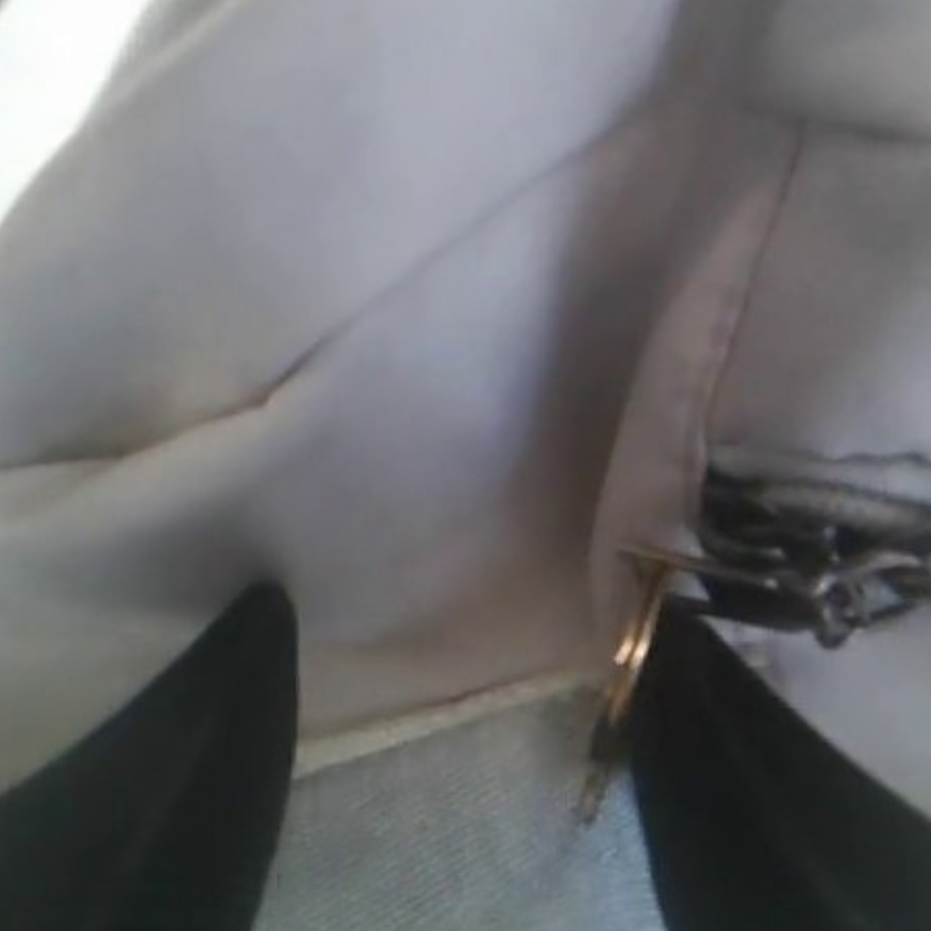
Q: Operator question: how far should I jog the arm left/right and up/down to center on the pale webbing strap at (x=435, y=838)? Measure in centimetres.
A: Move 0 cm left and 1 cm down to align with the pale webbing strap at (x=435, y=838).
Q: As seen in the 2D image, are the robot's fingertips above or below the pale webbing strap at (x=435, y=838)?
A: In the 2D image, the robot's fingertips are above the pale webbing strap at (x=435, y=838).
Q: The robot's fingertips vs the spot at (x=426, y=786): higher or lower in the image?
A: The robot's fingertips are higher in the image.
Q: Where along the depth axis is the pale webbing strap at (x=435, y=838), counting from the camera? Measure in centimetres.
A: The camera is 11 cm from the pale webbing strap at (x=435, y=838).
